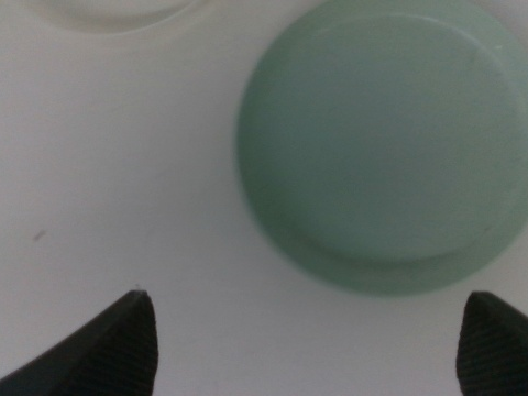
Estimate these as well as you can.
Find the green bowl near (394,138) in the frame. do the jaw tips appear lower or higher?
lower
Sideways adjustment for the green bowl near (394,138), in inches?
2.5 inches to the right
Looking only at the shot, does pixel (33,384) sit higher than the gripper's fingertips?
no
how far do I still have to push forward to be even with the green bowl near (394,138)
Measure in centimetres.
19.7 centimetres
